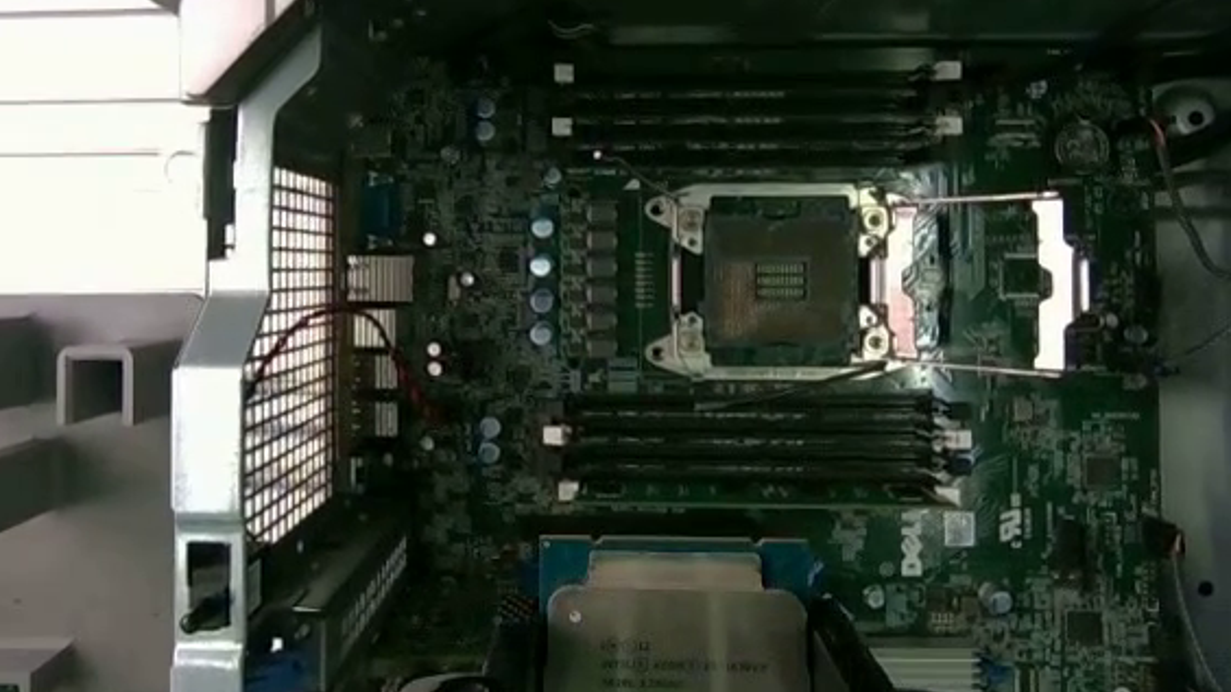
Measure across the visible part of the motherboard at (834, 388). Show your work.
True size: about 30.3 cm
Edge pixels: (355, 370), (1156, 401)
Size in pixels = sqrt((1156 - 355)^2 + (401 - 370)^2) = 802 px
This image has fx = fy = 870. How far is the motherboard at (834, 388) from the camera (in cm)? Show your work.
Distance from the camera = focal length * true size / size in pixels = 870 * 30.3 / 802 = 32.9 cm
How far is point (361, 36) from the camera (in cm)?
24.6
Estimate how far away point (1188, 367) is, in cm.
33.3
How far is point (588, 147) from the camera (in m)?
0.34
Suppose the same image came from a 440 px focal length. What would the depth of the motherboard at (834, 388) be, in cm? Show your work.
Distance from the camera = focal length * true size / size in pixels = 440 * 30.3 / 802 = 16.6 cm
